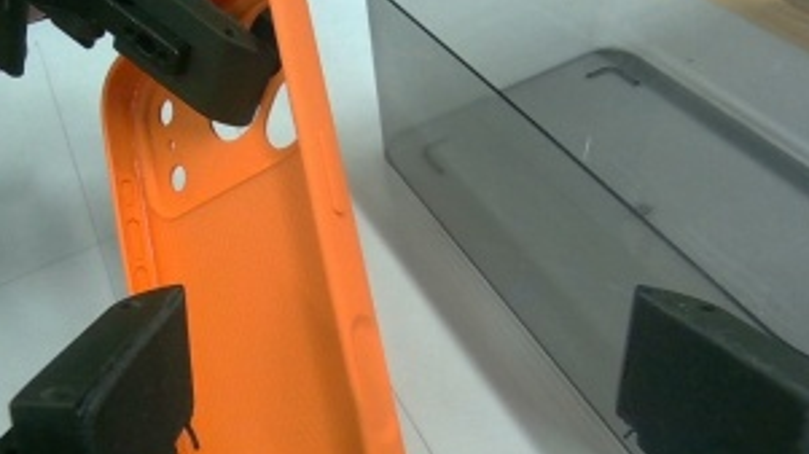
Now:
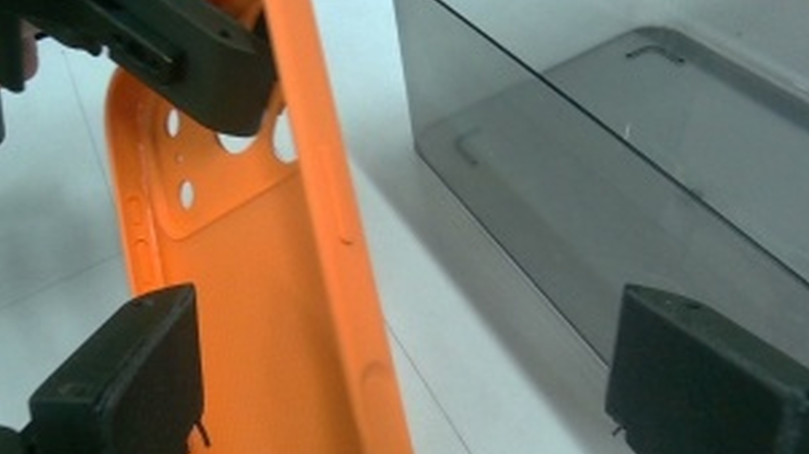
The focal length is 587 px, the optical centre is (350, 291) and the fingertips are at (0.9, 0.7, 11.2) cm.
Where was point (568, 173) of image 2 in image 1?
[526, 185]
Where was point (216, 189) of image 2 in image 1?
[208, 173]
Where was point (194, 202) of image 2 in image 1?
[186, 185]
